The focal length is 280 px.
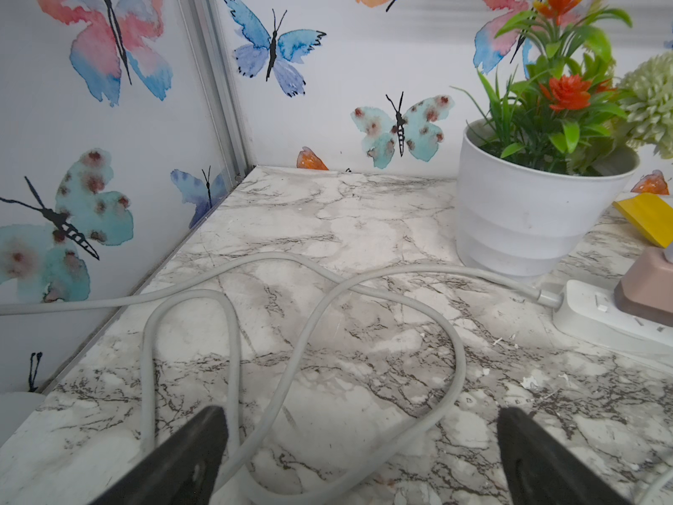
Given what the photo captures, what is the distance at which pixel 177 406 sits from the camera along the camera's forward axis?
0.657 feet

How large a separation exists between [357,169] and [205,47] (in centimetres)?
26.9

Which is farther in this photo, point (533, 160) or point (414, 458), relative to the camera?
point (533, 160)

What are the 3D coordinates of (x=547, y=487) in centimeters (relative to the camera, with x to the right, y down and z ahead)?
(5.2, 5.4, 6.5)

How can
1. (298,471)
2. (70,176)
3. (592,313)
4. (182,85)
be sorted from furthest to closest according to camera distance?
1. (182,85)
2. (70,176)
3. (592,313)
4. (298,471)

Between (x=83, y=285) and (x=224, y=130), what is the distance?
0.937 feet

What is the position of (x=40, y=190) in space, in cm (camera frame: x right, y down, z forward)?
(-26.6, -5.3, 28.0)

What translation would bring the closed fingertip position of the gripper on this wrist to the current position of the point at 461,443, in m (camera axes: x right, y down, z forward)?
(0.072, 0.062, 0.078)

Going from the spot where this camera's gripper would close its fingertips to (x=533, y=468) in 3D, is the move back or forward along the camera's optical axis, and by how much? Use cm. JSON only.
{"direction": "back", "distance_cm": 2.3}

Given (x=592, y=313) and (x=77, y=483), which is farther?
(x=592, y=313)

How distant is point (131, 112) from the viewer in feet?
1.165

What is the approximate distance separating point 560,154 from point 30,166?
0.444 meters

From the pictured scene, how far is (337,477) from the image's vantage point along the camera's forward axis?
0.543ft

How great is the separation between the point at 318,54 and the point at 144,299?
1.172 feet

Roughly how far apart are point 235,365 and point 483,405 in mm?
182

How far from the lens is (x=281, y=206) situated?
38.9 centimetres

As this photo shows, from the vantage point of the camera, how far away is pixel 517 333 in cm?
22.6

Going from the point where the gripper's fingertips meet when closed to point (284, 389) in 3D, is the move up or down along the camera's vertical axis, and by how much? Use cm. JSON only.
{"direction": "down", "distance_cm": 3.9}

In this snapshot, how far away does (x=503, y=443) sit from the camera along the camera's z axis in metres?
0.085

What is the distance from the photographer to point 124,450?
0.603ft

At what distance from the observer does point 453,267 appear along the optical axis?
10.99 inches

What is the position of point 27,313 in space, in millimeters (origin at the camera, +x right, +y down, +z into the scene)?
(-265, 49, 266)

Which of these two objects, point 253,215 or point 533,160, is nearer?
point 533,160

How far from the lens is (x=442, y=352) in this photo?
0.219 meters

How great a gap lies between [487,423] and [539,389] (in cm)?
5.0

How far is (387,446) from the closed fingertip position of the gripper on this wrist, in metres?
0.104

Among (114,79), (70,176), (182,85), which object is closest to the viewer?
(70,176)
